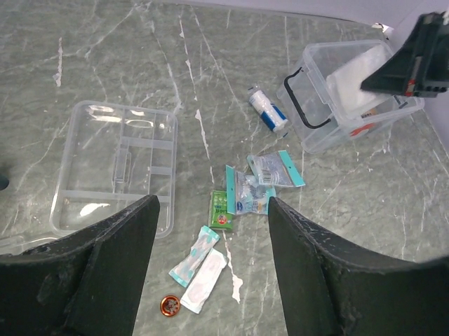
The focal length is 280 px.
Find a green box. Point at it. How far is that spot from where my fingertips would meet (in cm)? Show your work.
Where the fingertips would meet: pixel (226, 204), depth ≈ 14.9 cm
Green box: pixel (220, 220), depth ≈ 41.1 cm
Ahead = object depth − fingertip depth = 41.1 − 14.9 = 26.2 cm
Right of the fingertips ≈ -0.6 cm
Down from the fingertips ≈ 5.7 cm
Distance = √(ahead² + right² + down²) = √(26.2² + (-0.6)² + 5.7²) = 26.8 cm
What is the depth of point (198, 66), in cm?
54.0
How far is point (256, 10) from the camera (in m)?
0.659
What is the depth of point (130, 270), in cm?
10.8
